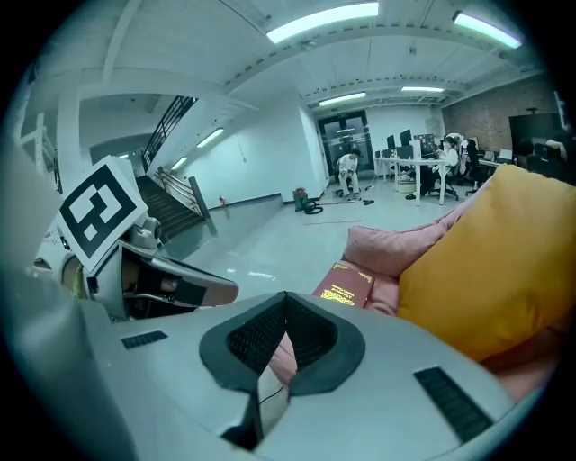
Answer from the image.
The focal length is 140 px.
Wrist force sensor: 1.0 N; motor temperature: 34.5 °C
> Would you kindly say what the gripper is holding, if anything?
Nothing
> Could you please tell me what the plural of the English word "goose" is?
The plural of "goose" is "geese".
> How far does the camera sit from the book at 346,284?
~1.4 ft
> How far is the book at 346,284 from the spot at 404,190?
~10.2 ft
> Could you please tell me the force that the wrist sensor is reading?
The wrist force sensor is reading 1.0 N.
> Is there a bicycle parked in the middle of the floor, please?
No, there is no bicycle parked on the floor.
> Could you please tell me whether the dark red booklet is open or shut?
Shut
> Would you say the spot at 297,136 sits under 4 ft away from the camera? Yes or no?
no
